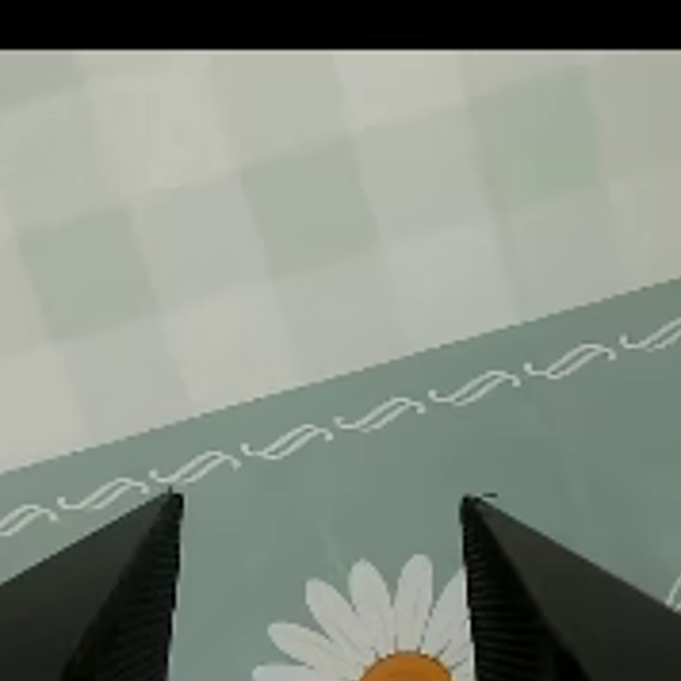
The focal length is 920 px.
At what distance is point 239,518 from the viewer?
0.335 meters

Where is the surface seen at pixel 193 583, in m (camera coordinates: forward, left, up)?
(0.340, 0.055, -0.091)

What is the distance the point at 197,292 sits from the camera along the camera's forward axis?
1.034 ft

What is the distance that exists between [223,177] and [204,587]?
0.151m

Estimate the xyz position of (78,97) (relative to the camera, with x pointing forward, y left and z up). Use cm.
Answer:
(29.9, 8.4, 7.8)

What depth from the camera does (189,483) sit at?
0.331 metres

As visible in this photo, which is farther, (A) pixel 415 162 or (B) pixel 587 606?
(A) pixel 415 162

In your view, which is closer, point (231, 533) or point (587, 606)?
point (587, 606)

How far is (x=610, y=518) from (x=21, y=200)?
237 millimetres

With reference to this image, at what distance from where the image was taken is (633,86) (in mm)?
304

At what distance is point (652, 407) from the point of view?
33.0 centimetres

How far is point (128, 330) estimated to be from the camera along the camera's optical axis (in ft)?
1.042

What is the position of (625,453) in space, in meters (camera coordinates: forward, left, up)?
(0.334, -0.104, -0.041)

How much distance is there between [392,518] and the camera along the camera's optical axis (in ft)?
1.105

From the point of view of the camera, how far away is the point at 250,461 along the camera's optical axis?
1.083 feet

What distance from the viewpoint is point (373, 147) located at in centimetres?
30.6

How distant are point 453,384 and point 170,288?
0.104 m

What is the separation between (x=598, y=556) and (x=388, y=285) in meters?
0.131

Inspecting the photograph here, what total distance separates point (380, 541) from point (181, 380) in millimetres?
95

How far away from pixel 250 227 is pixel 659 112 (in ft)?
0.460

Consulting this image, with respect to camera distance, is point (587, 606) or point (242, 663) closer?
point (587, 606)
